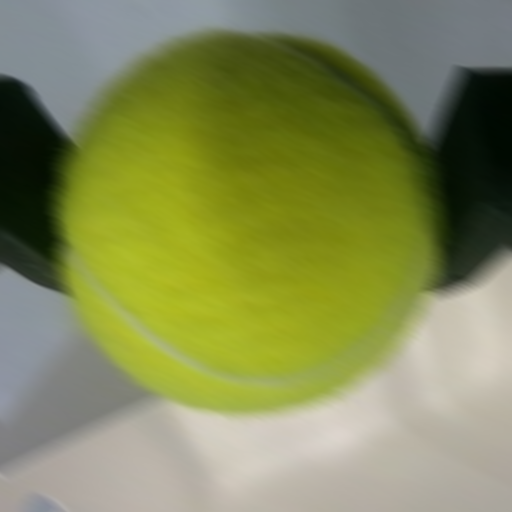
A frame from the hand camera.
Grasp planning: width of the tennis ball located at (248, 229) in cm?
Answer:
roughly 7 cm
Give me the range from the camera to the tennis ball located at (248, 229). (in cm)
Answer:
roughly 7 cm
